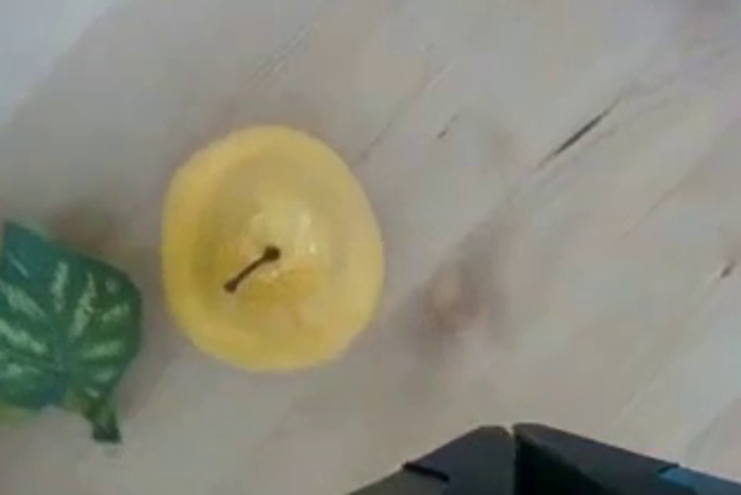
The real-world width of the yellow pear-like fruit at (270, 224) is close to seven centimetres.
